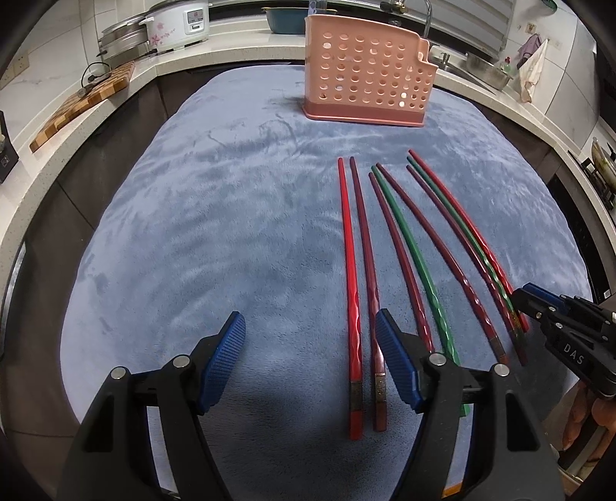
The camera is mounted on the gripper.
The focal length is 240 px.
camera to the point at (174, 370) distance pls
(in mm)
Roughly 67 mm
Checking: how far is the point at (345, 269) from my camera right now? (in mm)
Roughly 168 mm
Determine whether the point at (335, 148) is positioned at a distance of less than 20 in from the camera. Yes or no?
Yes
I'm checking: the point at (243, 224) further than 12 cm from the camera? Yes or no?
Yes
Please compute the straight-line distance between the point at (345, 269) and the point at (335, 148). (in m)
Roughly 0.147 m
